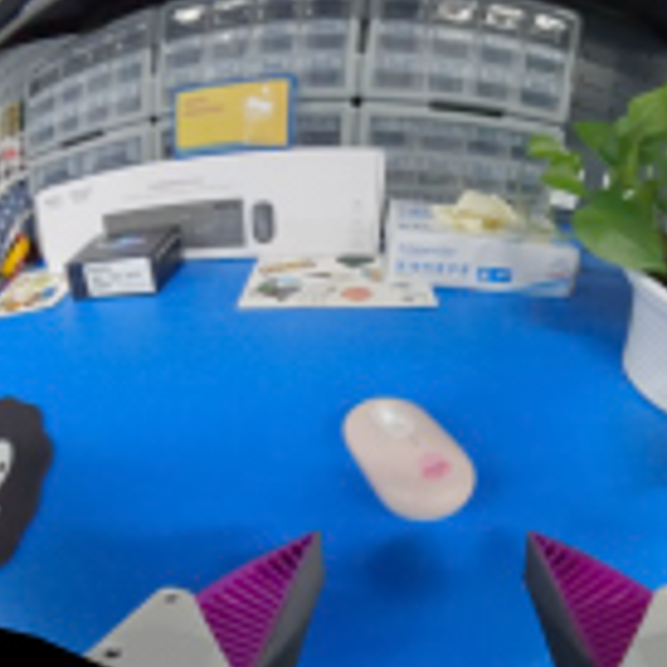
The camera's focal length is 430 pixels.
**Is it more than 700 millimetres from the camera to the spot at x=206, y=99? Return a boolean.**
False

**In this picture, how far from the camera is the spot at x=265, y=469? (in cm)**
26.7 centimetres.

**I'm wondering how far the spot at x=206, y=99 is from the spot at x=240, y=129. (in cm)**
6.2 centimetres.

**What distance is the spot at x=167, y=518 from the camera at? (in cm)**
23.4 centimetres.

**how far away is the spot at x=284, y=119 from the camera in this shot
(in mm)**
457 millimetres.

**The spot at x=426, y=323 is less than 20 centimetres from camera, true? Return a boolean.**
False

